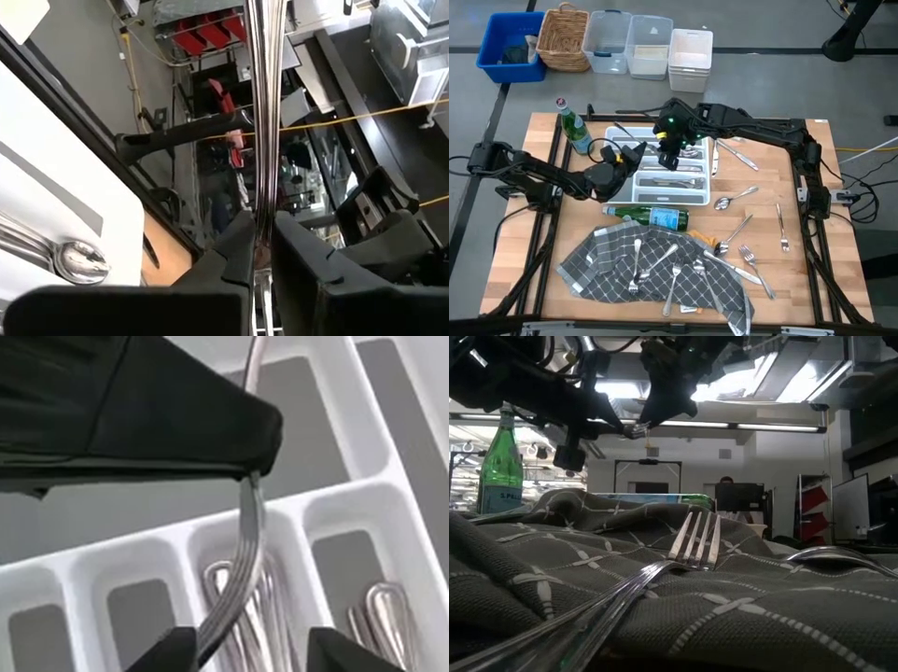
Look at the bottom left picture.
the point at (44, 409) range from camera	11.4 centimeters
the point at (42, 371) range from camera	11.6 centimeters
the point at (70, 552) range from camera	29.5 centimeters
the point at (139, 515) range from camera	34.5 centimeters
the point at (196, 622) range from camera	28.9 centimeters
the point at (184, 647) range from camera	9.2 centimeters
